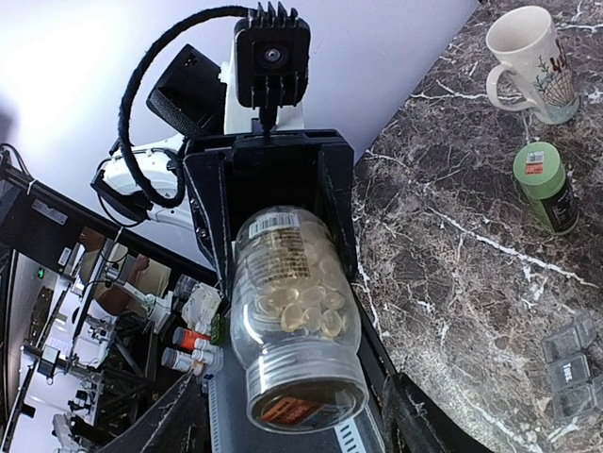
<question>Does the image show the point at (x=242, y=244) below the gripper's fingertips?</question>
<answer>no</answer>
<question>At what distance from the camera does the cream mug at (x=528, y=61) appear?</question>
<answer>0.258 m</answer>
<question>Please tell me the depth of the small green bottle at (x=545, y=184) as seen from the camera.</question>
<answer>0.221 m</answer>
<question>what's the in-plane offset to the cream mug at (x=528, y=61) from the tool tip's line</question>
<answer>right 0.259 m, up 0.140 m</answer>
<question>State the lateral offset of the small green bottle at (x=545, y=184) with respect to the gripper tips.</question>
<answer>right 0.221 m</answer>
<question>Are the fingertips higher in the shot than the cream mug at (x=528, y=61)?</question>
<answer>no</answer>
